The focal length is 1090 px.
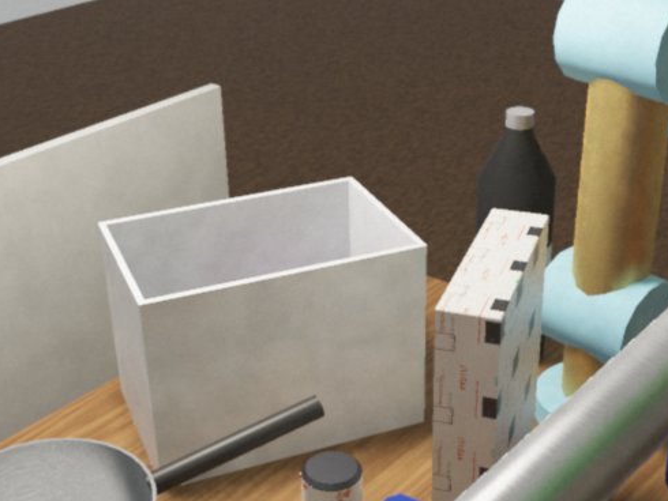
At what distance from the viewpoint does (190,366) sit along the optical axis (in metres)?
1.07

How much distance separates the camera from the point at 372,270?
1.11 meters

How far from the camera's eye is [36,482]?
102.7 cm

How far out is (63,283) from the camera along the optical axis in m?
1.55

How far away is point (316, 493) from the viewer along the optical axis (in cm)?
92.0

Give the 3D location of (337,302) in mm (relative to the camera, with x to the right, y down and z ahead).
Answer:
(3, 53, 1110)

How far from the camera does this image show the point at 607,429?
695mm

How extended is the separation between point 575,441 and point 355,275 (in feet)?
1.46

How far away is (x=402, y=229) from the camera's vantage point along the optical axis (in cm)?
115.7

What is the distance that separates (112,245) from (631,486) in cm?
58.9

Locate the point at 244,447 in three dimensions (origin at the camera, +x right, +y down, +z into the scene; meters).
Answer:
(-0.081, 0.178, 0.985)

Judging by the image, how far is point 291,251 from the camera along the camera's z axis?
1.29 m

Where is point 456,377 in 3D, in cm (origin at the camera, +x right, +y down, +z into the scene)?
(9.7, 10.1, 86.6)

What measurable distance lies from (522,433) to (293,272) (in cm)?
26.8

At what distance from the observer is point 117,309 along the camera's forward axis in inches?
46.37
